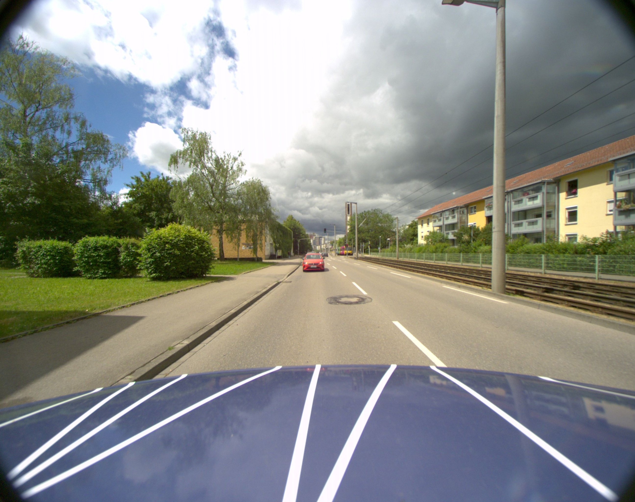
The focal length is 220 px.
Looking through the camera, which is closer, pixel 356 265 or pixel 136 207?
pixel 356 265

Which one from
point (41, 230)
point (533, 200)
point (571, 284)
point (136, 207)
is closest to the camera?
point (571, 284)

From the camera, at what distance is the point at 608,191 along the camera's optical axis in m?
19.0

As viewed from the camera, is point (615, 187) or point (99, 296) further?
point (615, 187)

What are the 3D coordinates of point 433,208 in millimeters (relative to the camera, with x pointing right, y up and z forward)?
(25632, 10064, 49953)

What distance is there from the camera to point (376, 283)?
10520 millimetres

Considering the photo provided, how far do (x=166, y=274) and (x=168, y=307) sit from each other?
13.7 feet

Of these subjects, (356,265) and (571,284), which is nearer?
(571,284)

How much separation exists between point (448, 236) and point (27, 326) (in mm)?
40945

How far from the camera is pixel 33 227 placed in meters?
16.0

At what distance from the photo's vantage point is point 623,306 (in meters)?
6.16

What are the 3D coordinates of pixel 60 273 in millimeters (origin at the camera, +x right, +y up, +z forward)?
(-13101, -1004, 11309)

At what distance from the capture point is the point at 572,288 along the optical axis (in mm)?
8789

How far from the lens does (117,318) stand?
536 centimetres

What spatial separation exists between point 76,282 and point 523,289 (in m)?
19.6

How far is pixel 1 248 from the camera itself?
16.1 metres

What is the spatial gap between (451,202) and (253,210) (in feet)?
126

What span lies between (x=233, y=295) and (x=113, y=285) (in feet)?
19.1

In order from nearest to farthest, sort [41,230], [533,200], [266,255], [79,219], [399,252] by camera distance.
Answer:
[41,230] → [79,219] → [533,200] → [399,252] → [266,255]

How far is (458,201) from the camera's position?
131ft

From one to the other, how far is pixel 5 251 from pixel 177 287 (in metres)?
18.8

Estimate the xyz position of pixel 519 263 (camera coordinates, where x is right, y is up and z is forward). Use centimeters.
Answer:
(1526, -76, 1693)

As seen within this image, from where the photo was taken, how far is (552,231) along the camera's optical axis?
22737 millimetres
